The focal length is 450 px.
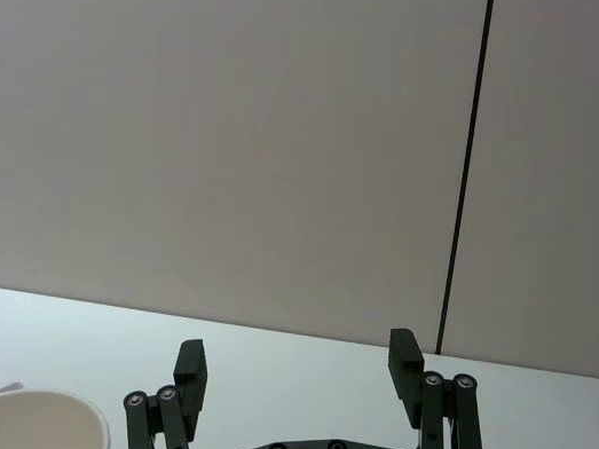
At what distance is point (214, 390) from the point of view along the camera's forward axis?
376mm

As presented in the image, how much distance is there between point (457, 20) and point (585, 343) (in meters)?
0.289

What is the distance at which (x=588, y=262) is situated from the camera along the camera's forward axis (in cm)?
36.5

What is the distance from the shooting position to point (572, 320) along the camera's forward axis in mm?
386

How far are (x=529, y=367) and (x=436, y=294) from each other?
4.28 inches

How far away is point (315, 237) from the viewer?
0.411 m

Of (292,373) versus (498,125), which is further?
(292,373)

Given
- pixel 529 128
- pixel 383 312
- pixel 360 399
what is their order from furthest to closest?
pixel 383 312 > pixel 360 399 > pixel 529 128

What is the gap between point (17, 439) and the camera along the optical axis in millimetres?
204

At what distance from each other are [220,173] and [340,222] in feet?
0.385

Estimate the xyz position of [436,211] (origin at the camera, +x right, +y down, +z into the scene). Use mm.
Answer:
(114, -11, 377)

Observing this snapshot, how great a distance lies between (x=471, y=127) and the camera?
13.67 inches

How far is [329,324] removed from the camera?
442 millimetres

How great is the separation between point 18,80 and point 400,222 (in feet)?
1.254

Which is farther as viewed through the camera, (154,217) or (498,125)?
(154,217)

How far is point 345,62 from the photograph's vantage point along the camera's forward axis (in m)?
0.349

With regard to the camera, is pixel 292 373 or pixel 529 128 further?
pixel 292 373

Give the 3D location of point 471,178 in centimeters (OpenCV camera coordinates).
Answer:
(13.6, -3.7, 36.1)

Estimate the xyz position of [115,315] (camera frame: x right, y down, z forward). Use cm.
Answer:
(-19.1, 9.5, 46.3)

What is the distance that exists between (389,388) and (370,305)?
76mm

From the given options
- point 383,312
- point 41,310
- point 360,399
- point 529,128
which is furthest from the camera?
point 41,310

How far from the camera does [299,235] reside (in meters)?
0.414

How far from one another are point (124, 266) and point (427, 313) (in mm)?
308
